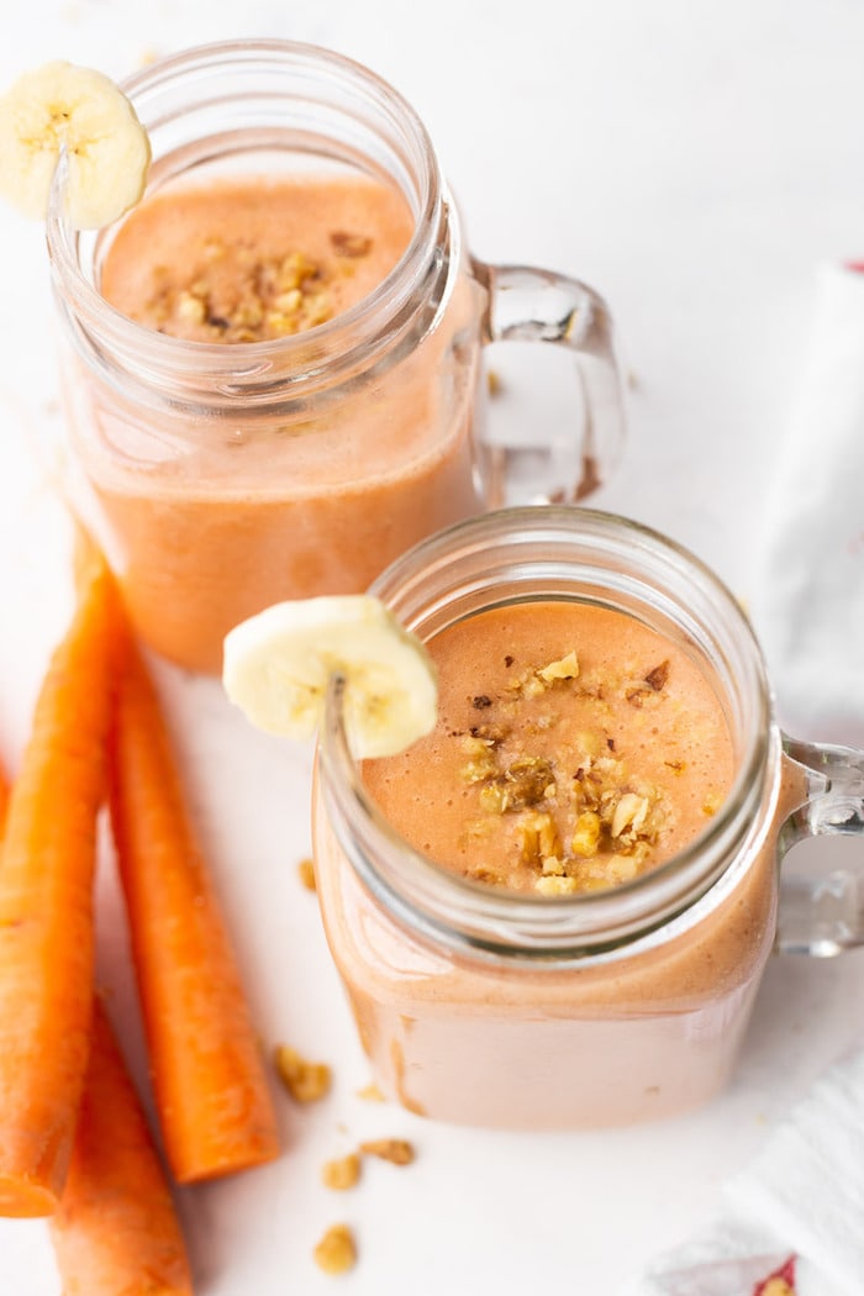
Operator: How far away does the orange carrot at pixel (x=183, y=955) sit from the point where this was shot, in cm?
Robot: about 49 centimetres
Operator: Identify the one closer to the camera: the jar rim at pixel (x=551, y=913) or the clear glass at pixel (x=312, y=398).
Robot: the jar rim
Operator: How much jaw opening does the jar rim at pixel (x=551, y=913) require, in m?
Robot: about 0.07 metres
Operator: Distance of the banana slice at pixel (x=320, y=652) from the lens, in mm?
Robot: about 381 millimetres
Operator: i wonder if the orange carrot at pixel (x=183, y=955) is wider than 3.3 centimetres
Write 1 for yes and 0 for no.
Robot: 0
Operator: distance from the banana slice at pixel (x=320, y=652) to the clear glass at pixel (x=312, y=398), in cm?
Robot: about 8 centimetres
